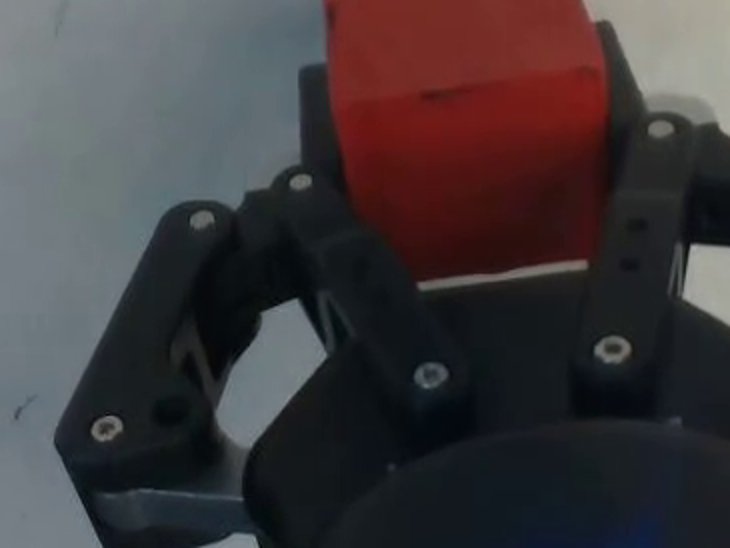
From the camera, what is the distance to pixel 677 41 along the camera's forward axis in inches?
13.81

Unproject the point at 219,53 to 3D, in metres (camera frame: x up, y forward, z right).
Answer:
(0.063, 0.343, -0.041)

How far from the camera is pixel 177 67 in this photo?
1.132ft

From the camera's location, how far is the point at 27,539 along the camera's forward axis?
505mm

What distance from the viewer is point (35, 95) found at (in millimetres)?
349

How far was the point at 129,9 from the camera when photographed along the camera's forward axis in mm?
331

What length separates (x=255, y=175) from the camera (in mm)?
374

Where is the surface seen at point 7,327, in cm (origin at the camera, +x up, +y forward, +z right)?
(-1.8, 41.6, -12.3)

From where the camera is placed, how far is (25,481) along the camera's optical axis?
1.562ft

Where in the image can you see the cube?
[471,101]

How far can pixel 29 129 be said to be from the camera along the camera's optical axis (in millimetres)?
357

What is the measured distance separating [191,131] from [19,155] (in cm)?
5.3

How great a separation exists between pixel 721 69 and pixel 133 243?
188 mm
